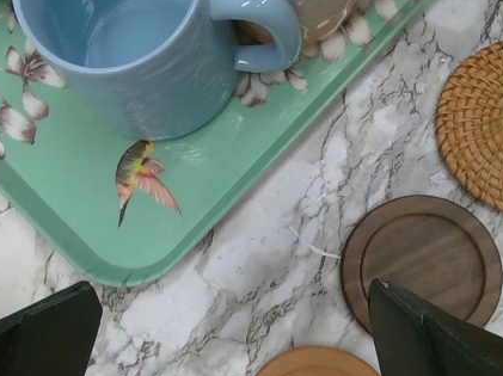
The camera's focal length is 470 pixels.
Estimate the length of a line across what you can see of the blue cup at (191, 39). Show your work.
True size: about 12.9 cm
Edges: (30, 39), (300, 39)
Size in the image = 300 - 30 = 270 px
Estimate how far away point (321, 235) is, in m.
0.278
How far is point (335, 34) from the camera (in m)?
0.287
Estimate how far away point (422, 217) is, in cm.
26.9
